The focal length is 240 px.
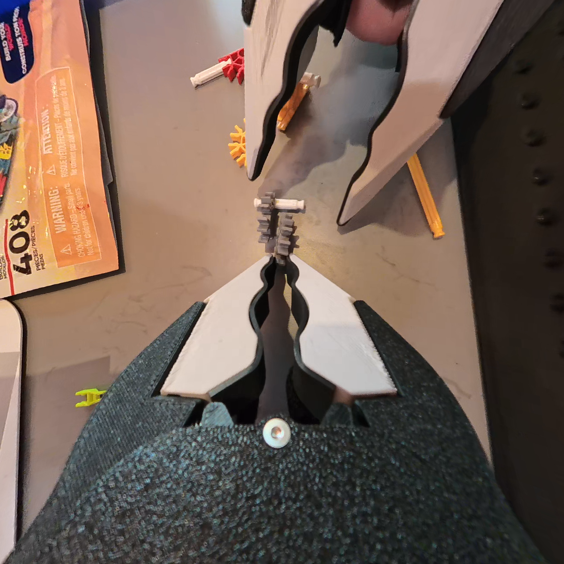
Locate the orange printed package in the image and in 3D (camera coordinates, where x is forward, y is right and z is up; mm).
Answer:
(61,152), at (170, -158, 93)

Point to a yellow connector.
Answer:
[239, 146]

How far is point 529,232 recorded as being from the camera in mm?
121

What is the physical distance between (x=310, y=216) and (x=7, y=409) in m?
0.249

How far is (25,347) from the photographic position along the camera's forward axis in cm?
17.4

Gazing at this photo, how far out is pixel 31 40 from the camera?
0.612 feet

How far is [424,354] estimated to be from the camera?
0.139m

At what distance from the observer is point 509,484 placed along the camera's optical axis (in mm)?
118

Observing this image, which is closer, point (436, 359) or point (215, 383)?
point (215, 383)

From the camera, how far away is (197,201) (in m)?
0.170

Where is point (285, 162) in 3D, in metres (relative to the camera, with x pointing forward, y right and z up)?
(0.164, 0.003, 0.083)

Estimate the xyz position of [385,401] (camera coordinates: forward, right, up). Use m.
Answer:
(0.062, 0.027, -0.031)

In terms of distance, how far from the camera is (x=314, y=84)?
160 mm

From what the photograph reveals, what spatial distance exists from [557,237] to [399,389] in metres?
0.129

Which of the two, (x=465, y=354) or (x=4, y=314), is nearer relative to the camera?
(x=465, y=354)

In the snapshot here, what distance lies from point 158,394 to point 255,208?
130mm

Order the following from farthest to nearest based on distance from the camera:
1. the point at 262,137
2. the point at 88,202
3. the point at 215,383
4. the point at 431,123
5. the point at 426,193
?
the point at 88,202 > the point at 426,193 > the point at 262,137 > the point at 431,123 > the point at 215,383

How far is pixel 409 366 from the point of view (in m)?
0.070

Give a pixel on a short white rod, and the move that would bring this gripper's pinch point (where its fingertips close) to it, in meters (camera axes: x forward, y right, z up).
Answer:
[288,204], offset (0.001, 0.004, 0.035)

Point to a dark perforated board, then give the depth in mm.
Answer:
(518, 274), 121 mm

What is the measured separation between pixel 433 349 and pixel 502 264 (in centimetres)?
5.8
